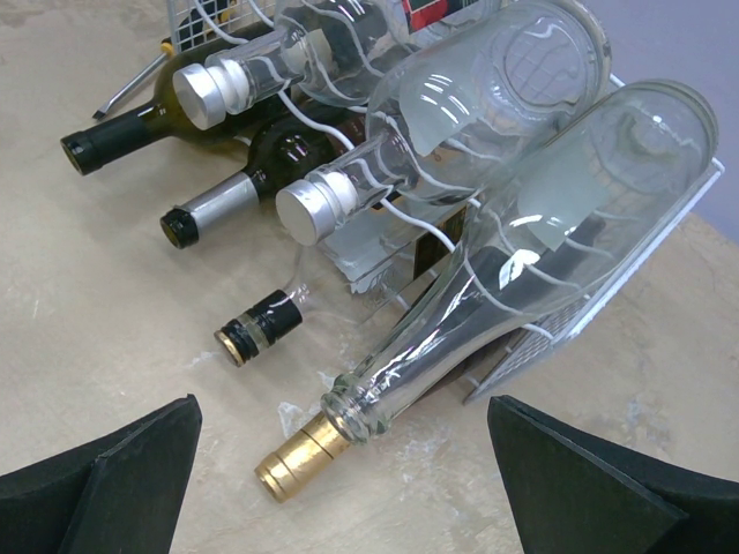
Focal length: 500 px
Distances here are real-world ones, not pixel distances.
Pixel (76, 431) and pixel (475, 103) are 12.7 inches apart.
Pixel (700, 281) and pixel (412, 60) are 15.5 inches apart.
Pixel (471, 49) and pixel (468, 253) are 4.9 inches apart.
